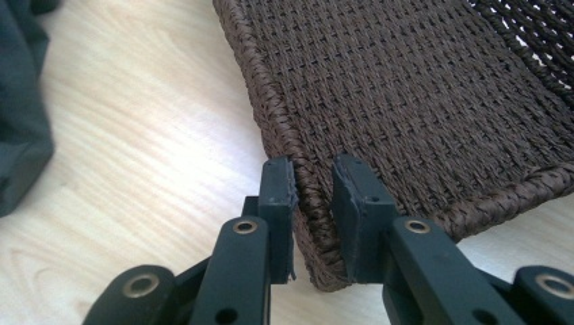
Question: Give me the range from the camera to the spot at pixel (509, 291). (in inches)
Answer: 2.3 in

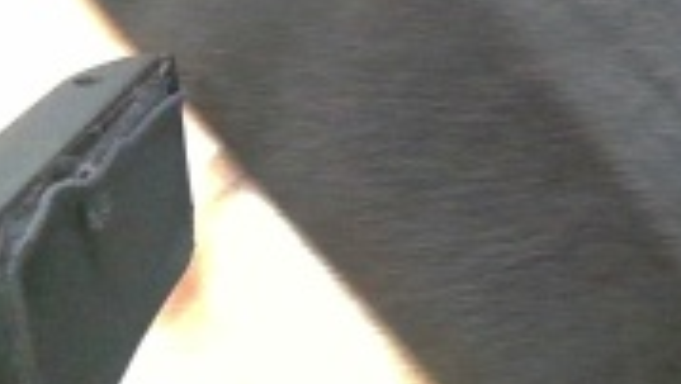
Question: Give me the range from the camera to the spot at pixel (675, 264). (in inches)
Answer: 4.2 in

